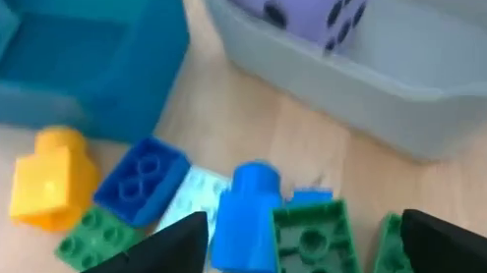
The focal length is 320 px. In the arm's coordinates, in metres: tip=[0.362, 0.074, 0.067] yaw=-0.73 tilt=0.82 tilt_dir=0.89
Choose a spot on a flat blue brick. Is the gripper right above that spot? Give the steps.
Flat blue brick: pixel (137, 181)
Where the gripper would land: (300, 237)
Offset right in the picture: about -0.089 m
Offset up in the picture: about 0.040 m
Picture right, in the arm's axes = (cos(yaw), sin(yaw)) = (cos(-0.73), sin(-0.73)) = (0.745, -0.667)
Picture up, in the arm's axes = (-sin(yaw), cos(yaw)) = (0.667, 0.745)
Move = offset right * picture right + offset up * picture up = -0.089 * (0.745, -0.667) + 0.040 * (0.667, 0.745) = (-0.040, 0.089) m
Goal = tip + move = (0.362, 0.074) + (-0.040, 0.089) = (0.322, 0.163) m
Length of the move = sqrt((-0.040)^2 + 0.089^2) = 0.098 m
Lined up (within 0.02 m)? 0.098 >= 0.02, so no
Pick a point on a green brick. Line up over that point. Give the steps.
Green brick: pixel (312, 265)
Where the gripper would land: (300, 237)
Offset right in the picture: about 0.004 m
Offset up in the picture: about -0.012 m
Picture right, in the arm's axes = (cos(yaw), sin(yaw)) = (cos(-0.73), sin(-0.73)) = (0.745, -0.667)
Picture up, in the arm's axes = (-sin(yaw), cos(yaw)) = (0.667, 0.745)
Move = offset right * picture right + offset up * picture up = 0.004 * (0.745, -0.667) + (-0.012) * (0.667, 0.745) = (-0.005, -0.012) m
Goal = tip + move = (0.362, 0.074) + (-0.005, -0.012) = (0.357, 0.062) m
Length of the move = sqrt((-0.005)^2 + (-0.012)^2) = 0.013 m
Lined up to begin with (within 0.02 m)? 0.013 < 0.02, so yes
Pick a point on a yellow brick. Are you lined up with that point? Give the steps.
Yellow brick: pixel (47, 186)
Where the gripper would land: (300, 237)
Offset right in the picture: about -0.134 m
Offset up in the picture: about 0.034 m
Picture right, in the arm's axes = (cos(yaw), sin(yaw)) = (cos(-0.73), sin(-0.73)) = (0.745, -0.667)
Picture up, in the arm's axes = (-sin(yaw), cos(yaw)) = (0.667, 0.745)
Move = offset right * picture right + offset up * picture up = -0.134 * (0.745, -0.667) + 0.034 * (0.667, 0.745) = (-0.077, 0.115) m
Goal = tip + move = (0.362, 0.074) + (-0.077, 0.115) = (0.285, 0.189) m
Length of the move = sqrt((-0.077)^2 + 0.115^2) = 0.138 m
Lined up (within 0.02 m)? 0.138 >= 0.02, so no
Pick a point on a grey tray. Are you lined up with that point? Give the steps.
Grey tray: pixel (418, 93)
Where the gripper would land: (300, 237)
Offset right in the picture: about 0.056 m
Offset up in the picture: about 0.062 m
Picture right, in the arm's axes = (cos(yaw), sin(yaw)) = (cos(-0.73), sin(-0.73)) = (0.745, -0.667)
Picture up, in the arm's axes = (-sin(yaw), cos(yaw)) = (0.667, 0.745)
Move = offset right * picture right + offset up * picture up = 0.056 * (0.745, -0.667) + 0.062 * (0.667, 0.745) = (0.083, 0.009) m
Goal = tip + move = (0.362, 0.074) + (0.083, 0.009) = (0.445, 0.083) m
Length of the move = sqrt(0.083^2 + 0.009^2) = 0.083 m
Lined up (within 0.02 m)? 0.083 >= 0.02, so no
